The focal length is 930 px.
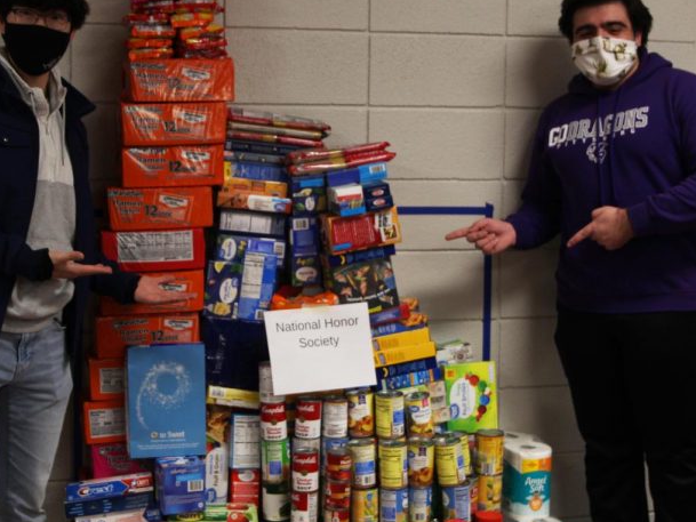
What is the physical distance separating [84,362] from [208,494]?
552 mm

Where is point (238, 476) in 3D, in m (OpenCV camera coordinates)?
(-0.32, 0.64, 2.73)

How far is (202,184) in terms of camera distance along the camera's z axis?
2.67m

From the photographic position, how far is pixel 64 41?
7.62 ft

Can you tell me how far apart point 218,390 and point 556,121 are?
4.38 ft

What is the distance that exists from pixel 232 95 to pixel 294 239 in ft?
1.50

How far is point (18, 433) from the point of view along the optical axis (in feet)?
7.91

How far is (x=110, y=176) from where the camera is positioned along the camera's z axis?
2828 mm

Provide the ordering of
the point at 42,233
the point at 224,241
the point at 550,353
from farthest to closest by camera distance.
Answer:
the point at 550,353
the point at 224,241
the point at 42,233

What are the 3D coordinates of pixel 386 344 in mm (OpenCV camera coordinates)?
(114, 247, 2774)

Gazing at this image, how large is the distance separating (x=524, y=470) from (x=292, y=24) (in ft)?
5.11

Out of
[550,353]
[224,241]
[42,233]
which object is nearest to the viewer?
[42,233]

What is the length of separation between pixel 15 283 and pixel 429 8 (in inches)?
63.2

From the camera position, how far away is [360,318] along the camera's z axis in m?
2.69

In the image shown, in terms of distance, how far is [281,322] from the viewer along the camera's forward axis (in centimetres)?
264

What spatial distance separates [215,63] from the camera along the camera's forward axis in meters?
2.66

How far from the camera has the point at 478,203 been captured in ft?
10.3

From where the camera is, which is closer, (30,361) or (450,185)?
(30,361)

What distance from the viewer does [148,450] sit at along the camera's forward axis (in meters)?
2.63

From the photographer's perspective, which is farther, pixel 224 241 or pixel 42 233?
pixel 224 241

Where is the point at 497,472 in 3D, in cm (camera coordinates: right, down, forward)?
(45, 63, 281)

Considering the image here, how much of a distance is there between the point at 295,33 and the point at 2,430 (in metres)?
1.48

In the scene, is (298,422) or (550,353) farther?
(550,353)
